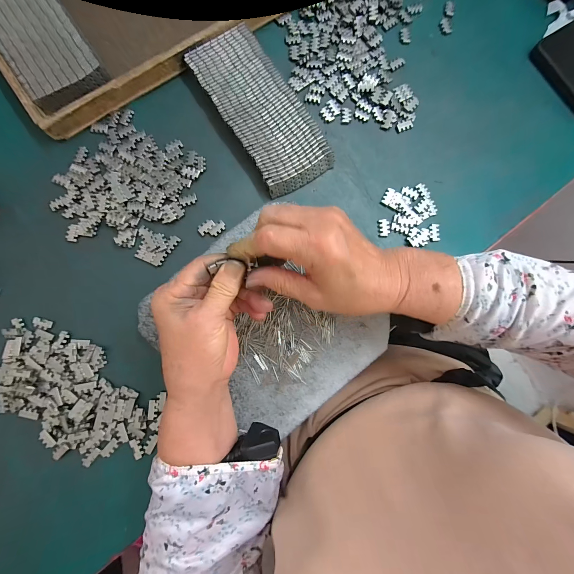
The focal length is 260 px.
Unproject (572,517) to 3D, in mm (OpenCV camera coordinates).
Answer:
(131, 105, 121)

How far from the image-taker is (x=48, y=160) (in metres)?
0.31

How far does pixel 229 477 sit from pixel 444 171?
403 mm

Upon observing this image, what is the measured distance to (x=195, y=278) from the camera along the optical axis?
0.22 meters

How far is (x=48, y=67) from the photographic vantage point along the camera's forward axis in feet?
0.98

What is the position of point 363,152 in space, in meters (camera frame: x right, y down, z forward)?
(0.093, -0.164, 0.323)

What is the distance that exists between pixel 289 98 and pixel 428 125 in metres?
0.18

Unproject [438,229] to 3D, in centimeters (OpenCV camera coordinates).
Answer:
(18.0, -6.8, 31.4)

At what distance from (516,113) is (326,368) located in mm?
395

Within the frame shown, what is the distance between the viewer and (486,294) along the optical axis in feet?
0.64

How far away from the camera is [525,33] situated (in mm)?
348

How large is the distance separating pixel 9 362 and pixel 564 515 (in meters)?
0.45

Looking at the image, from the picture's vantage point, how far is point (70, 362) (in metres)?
0.28

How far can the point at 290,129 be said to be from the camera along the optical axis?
30.6 centimetres

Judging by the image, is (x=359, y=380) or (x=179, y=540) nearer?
(x=179, y=540)

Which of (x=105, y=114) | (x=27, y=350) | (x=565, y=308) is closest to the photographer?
(x=565, y=308)

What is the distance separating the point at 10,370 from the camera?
27.6 cm

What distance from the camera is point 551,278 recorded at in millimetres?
197

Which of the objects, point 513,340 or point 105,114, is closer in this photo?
point 513,340

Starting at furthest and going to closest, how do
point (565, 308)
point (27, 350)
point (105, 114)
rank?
point (105, 114) > point (27, 350) > point (565, 308)

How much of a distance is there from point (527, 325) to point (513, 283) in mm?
32

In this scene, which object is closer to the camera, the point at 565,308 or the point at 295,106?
the point at 565,308

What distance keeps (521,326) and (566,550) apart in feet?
0.42
